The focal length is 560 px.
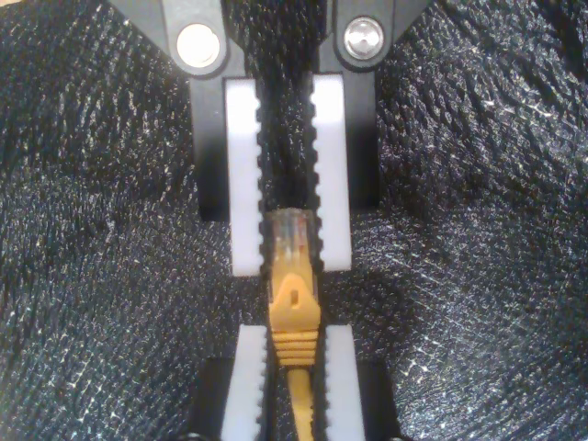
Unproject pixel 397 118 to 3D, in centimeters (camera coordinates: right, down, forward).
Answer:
(6.7, -7.0, 39.2)

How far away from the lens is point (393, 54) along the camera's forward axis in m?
0.40

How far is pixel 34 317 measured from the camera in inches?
16.25

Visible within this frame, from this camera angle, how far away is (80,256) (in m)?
0.41

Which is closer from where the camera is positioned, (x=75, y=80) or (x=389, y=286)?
(x=389, y=286)

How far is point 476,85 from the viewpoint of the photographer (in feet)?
1.27

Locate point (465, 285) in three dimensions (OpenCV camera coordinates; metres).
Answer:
(0.110, 0.044, 0.374)

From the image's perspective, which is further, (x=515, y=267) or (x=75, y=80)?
(x=75, y=80)

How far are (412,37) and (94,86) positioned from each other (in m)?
0.24

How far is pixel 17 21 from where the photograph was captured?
0.43 m

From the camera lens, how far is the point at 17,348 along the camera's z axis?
1.350 feet

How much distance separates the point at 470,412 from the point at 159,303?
223 mm

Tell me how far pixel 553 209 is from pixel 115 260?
30.6 centimetres

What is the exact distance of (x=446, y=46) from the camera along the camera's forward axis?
0.39 m

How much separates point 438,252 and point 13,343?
31.3 centimetres

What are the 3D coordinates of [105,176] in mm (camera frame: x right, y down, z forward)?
(-144, -31, 416)

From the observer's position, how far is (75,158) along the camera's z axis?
16.51 inches

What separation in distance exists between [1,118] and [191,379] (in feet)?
0.81

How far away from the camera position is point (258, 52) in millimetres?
410

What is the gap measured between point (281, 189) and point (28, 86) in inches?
8.32

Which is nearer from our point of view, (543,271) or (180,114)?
(543,271)
